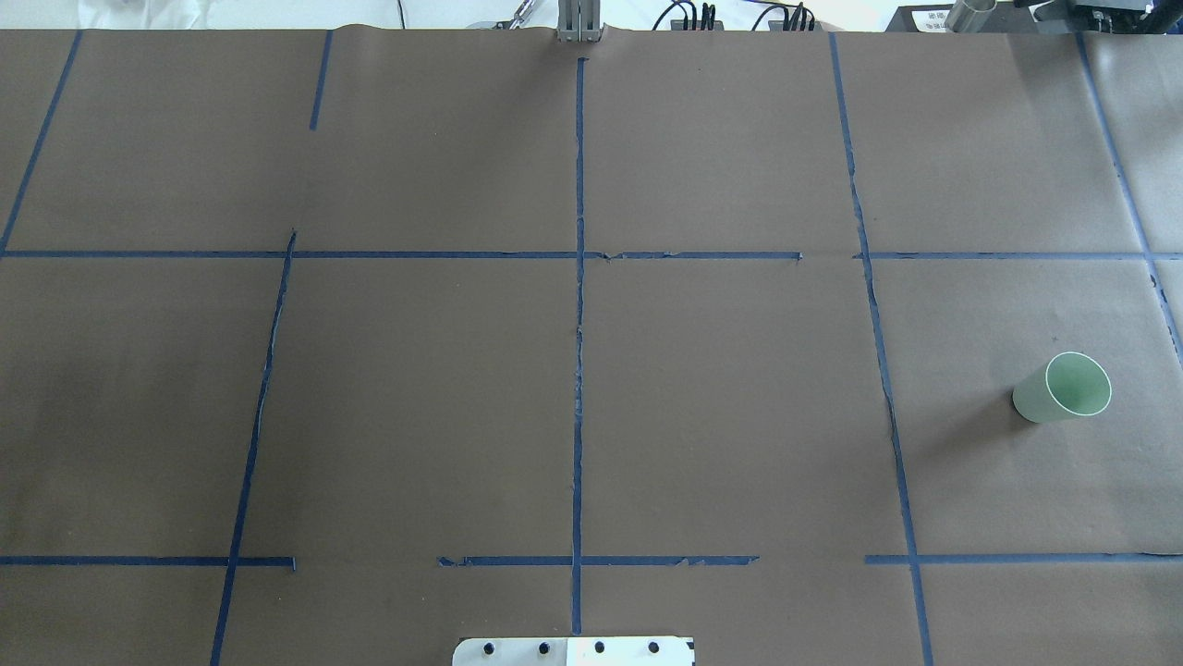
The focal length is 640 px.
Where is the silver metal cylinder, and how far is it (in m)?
(964, 16), 1.077 m
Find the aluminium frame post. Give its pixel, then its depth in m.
(579, 20), 0.990 m
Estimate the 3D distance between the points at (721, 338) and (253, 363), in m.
0.61
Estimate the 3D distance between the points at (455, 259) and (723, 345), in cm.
38.8
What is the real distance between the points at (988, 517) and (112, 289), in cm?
117.4
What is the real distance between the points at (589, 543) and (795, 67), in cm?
79.0
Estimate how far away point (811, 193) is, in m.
0.94
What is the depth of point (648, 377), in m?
0.83
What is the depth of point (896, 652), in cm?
72.6
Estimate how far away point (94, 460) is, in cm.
79.2
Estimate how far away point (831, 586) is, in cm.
75.0
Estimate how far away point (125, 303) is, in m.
0.86
